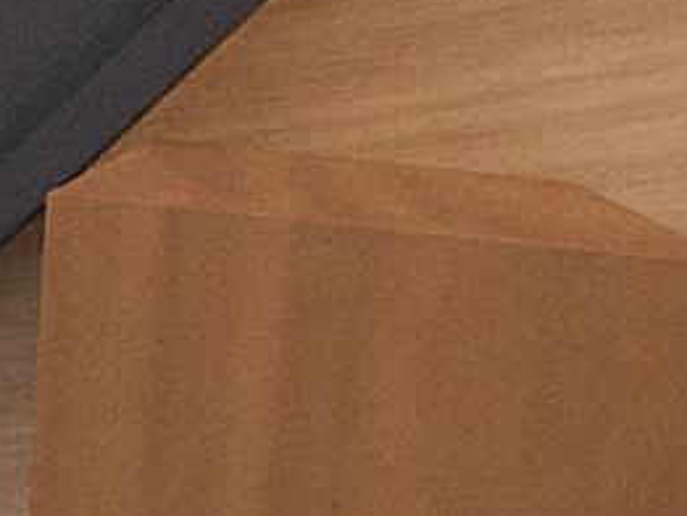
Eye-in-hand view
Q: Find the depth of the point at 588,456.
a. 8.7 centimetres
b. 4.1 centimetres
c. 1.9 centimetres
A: a
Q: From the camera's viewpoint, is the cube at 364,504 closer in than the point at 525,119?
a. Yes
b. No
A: a
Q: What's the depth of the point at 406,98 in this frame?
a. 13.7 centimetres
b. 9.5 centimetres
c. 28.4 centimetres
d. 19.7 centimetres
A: a
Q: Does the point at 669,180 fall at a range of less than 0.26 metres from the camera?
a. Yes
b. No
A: a
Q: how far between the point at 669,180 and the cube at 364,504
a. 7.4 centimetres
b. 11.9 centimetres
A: a
